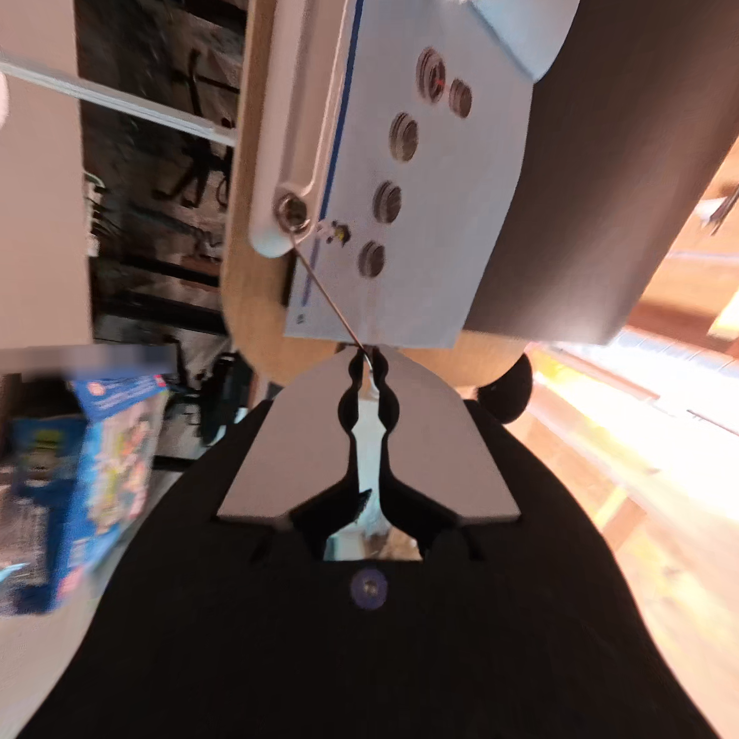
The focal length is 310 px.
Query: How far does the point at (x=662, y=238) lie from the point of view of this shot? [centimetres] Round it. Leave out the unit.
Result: 32
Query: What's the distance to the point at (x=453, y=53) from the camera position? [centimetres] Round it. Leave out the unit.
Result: 11
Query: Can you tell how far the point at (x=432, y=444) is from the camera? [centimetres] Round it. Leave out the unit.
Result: 8
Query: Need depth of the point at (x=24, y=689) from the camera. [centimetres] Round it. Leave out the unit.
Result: 31
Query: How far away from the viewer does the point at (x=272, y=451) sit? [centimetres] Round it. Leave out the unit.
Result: 8
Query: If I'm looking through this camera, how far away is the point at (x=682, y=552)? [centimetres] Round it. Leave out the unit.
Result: 178
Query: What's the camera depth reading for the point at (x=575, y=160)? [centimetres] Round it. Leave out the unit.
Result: 18
